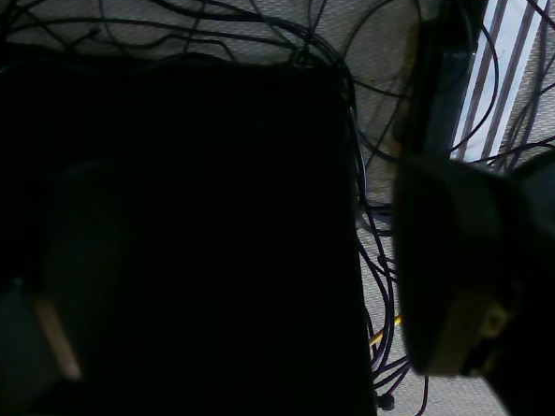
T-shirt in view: No.
distance from the black box located at (190, 236) to the spot at pixel (193, 64): 32.6 centimeters.
